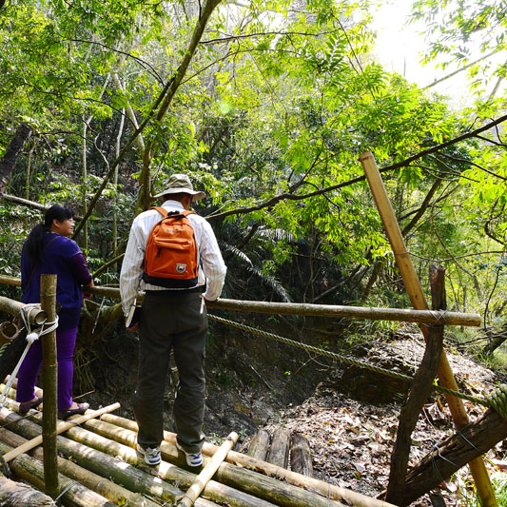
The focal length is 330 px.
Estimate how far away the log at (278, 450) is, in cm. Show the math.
Edges: (284, 428), (276, 465)
Real size ≈ 37.0 cm
Size in pixels = sqrt((284 - 276)^2 + (465 - 428)^2) = 38 px
Distance from the camera = focal length * real size / size in pixels = 330 * 37.0 / 38 = 321.3 cm
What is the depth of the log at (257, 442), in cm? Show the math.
Edges: (263, 428), (256, 459)
Real size ≈ 30.7 cm
Size in pixels = sqrt((263 - 256)^2 + (459 - 428)^2) = 32 px
Distance from the camera = focal length * real size / size in pixels = 330 * 30.7 / 32 = 316.6 cm
